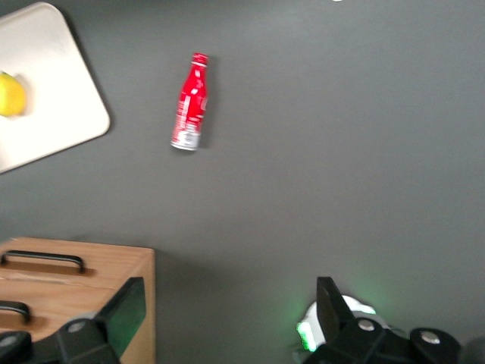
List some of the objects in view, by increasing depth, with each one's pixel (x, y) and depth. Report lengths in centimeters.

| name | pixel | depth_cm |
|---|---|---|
| wooden drawer cabinet | [55, 292] | 50.0 |
| red bottle | [191, 108] | 56.5 |
| yellow lemon | [13, 95] | 57.7 |
| white tray | [65, 108] | 61.2 |

